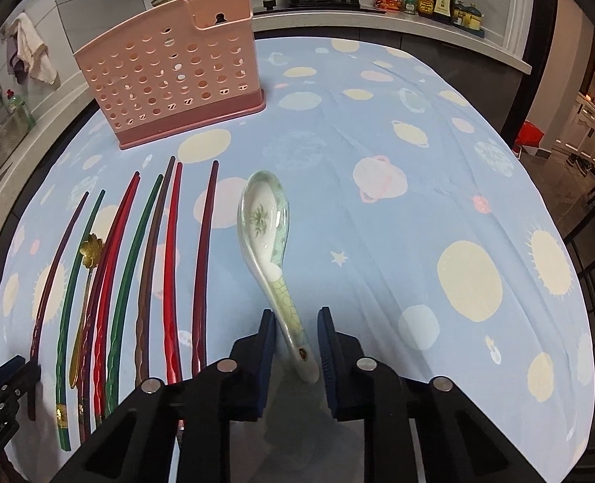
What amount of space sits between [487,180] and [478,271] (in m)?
0.10

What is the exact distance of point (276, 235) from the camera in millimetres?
150

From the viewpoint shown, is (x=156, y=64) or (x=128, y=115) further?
(x=128, y=115)

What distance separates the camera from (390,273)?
0.444 feet

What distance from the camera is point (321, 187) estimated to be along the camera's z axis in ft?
0.56

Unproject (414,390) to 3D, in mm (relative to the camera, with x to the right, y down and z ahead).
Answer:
(39, 49, 66)

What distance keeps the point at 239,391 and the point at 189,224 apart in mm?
126

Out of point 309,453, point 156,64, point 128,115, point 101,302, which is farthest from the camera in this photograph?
point 128,115

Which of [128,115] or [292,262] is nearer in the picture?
[292,262]

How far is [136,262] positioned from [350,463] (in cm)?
17.8

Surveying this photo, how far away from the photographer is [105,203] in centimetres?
18.7

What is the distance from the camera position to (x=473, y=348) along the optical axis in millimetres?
107

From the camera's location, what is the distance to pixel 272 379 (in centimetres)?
10.9

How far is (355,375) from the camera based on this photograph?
0.07 metres

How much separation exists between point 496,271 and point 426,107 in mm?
212

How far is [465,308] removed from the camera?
0.12 meters

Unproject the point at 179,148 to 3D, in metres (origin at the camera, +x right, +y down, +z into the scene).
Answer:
(-0.114, -0.092, 0.216)

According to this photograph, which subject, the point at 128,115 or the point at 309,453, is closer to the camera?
the point at 309,453

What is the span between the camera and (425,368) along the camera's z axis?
0.10 meters

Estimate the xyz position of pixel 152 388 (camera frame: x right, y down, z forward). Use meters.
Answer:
(-0.046, 0.046, 0.060)

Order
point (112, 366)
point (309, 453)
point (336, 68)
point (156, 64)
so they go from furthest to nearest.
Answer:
1. point (336, 68)
2. point (156, 64)
3. point (112, 366)
4. point (309, 453)

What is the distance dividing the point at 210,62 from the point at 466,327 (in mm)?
289

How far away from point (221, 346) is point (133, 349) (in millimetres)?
60
